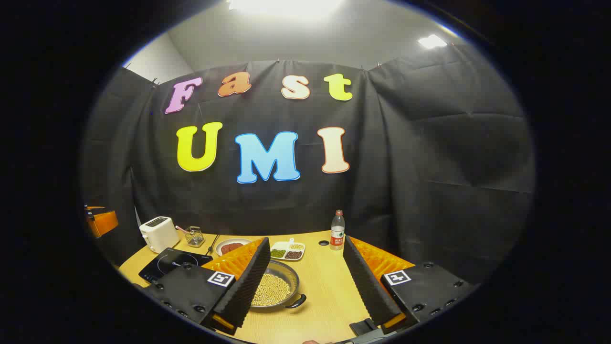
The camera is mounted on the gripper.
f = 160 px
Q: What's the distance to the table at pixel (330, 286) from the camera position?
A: 39.0 cm
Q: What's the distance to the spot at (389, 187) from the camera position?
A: 84.8 cm
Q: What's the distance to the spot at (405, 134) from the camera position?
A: 72.0 cm
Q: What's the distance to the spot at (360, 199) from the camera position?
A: 92.9 cm
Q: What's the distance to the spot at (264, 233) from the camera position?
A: 84.0 cm
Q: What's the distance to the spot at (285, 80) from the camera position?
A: 83.5 cm
